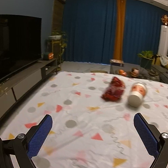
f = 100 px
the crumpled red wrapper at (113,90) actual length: 91 millimetres
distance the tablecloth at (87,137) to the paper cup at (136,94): 216 millimetres
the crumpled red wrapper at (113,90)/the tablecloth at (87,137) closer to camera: The tablecloth
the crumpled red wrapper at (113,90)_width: 61 millimetres
